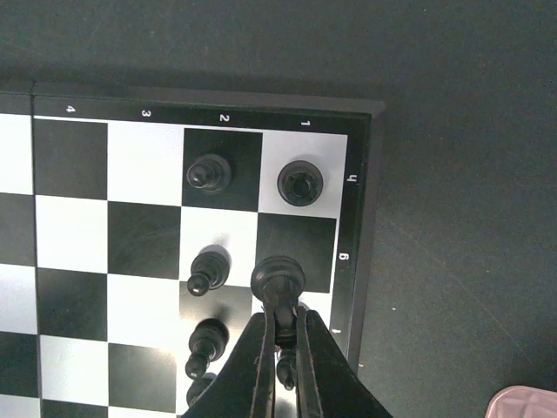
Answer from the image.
distance camera the surface at (299, 276)
(in cm) Format: JSON
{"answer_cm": 10.7}

Compute the norm of the vector from the surface at (191, 394) to the surface at (294, 192). (in cm) Format: JSON
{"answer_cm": 9.8}

What is the distance between the camera and the surface at (470, 234), in cm? Format: JSON
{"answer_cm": 15.0}

how far away is the surface at (191, 394) from the camera in this shot
(in cm) Format: JSON
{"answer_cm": 14.6}

From this vantage point, how far off is the surface at (298, 150), in cm? Format: JSON
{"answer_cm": 13.3}

